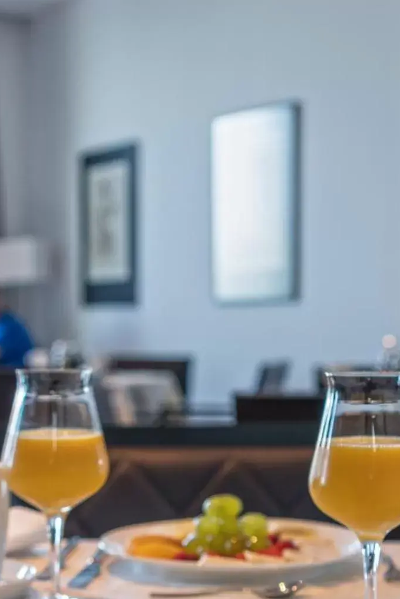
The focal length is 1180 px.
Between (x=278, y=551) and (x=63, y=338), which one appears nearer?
(x=278, y=551)

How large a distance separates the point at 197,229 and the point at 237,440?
17.6 ft

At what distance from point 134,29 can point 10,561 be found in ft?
22.9

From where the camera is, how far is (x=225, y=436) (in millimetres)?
2051

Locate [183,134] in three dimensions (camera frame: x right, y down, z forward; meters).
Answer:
(-0.10, -1.03, 7.47)

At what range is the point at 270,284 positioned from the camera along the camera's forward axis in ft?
22.1

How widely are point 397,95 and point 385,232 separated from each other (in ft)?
2.26

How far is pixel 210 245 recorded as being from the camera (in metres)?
7.22

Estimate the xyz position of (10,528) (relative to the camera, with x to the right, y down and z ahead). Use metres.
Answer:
(-0.22, 0.27, 1.38)

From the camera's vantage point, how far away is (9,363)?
6.98 meters

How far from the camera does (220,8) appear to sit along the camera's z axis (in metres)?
7.22

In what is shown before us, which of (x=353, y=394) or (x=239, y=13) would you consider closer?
(x=353, y=394)

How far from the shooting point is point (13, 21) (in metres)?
9.12

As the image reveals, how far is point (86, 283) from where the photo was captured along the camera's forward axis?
8.48 m

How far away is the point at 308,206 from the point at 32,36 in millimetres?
3560

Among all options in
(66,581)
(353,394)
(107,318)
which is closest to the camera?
(353,394)

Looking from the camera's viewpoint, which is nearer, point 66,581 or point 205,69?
point 66,581

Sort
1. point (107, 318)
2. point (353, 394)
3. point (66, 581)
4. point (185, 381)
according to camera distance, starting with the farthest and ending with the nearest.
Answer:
point (107, 318) → point (185, 381) → point (66, 581) → point (353, 394)

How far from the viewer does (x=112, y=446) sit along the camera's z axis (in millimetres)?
2047

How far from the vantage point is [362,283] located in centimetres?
619

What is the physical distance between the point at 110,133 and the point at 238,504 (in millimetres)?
7070

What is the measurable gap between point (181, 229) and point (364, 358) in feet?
5.80

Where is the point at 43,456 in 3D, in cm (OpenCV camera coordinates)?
(-16, 16, 116)
